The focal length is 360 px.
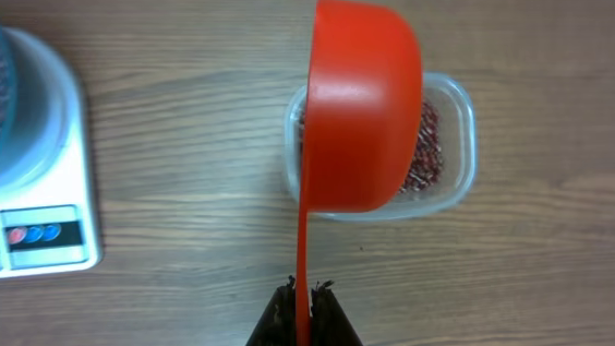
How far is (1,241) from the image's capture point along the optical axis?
0.315 meters

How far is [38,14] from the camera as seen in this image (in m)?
0.328

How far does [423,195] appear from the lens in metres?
0.326

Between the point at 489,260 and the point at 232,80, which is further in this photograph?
the point at 489,260

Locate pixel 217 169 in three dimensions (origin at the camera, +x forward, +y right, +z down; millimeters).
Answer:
(347, -88, -3)

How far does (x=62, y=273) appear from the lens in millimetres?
338

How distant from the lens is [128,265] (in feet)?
1.125

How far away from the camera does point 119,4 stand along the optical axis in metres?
0.334

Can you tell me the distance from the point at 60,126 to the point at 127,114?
0.055m

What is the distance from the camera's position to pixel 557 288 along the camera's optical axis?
38.2 centimetres

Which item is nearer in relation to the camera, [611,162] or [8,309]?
[8,309]

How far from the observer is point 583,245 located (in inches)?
15.09

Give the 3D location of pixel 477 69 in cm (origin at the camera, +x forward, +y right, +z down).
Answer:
(36.6, 17.7, -10.8)

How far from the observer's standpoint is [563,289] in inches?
15.08

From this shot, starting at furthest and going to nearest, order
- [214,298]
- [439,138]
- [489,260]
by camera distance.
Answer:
[489,260] > [214,298] > [439,138]

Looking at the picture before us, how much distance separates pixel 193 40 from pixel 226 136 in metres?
0.097

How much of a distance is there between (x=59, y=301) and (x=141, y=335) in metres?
0.083

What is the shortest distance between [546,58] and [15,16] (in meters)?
0.525

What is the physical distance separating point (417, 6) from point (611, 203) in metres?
0.306

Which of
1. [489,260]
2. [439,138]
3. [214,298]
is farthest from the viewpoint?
[489,260]

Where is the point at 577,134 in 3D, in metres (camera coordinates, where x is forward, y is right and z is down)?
(0.378, 0.294, -0.042)

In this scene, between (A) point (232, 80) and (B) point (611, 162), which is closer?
(A) point (232, 80)

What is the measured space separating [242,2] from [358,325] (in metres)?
0.344
